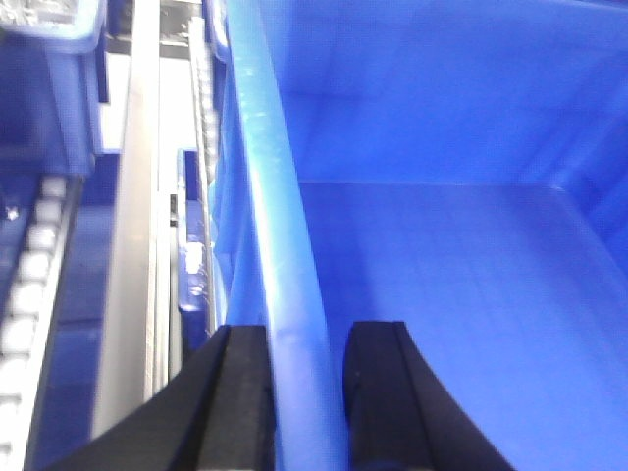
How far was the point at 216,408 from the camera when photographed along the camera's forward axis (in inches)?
3.40

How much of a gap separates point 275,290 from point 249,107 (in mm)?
83

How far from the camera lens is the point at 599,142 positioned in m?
0.397

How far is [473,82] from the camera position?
0.295 meters

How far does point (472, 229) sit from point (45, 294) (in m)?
0.366

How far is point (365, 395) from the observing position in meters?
0.086

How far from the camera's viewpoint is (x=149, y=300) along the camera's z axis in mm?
418

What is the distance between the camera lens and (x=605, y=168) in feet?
1.362

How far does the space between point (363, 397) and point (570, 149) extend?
1.264 ft

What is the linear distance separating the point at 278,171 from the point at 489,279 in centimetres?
25.5

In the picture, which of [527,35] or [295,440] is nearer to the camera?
[295,440]

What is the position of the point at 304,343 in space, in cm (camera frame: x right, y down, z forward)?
(0.1, 2.8, 10.5)

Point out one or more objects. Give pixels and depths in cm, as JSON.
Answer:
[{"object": "metal rail", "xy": [132, 246], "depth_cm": 45.2}, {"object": "blue bin", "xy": [442, 246], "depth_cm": 36.2}]

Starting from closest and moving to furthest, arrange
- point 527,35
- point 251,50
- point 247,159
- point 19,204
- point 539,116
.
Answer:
point 247,159 → point 251,50 → point 527,35 → point 539,116 → point 19,204

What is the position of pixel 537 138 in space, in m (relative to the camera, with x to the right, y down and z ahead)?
(0.181, -0.058, 0.376)

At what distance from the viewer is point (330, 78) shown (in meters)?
0.276

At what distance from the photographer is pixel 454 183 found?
0.387 m

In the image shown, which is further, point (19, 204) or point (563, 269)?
point (19, 204)
